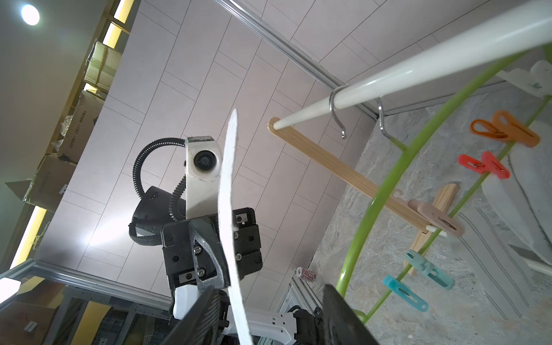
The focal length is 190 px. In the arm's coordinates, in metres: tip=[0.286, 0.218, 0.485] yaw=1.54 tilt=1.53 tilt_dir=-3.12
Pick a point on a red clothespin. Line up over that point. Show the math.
Red clothespin: pixel (491, 166)
Spot straight below the gripper: below the image
Offset right in the image ≈ 0.126 m
Offset up in the image ≈ 0.134 m
Image right, in the arm's axes = (cos(yaw), sin(yaw)) = (cos(1.54), sin(1.54)) = (0.031, 1.000)
Image up, in the arm's axes = (-sin(yaw), cos(yaw)) = (-1.000, 0.031)
Move = offset right · image right + offset up · image up = 0.126 · (0.031, 1.000) + 0.134 · (-1.000, 0.031) = (-0.130, 0.130) m
New position = tip + move = (0.286, 0.218) + (-0.130, 0.130) = (0.156, 0.348) m
Distance to move = √((-0.130)² + 0.130²) = 0.184 m
Lined up to begin with (within 0.02 m)? 0.184 ≥ 0.02, so no
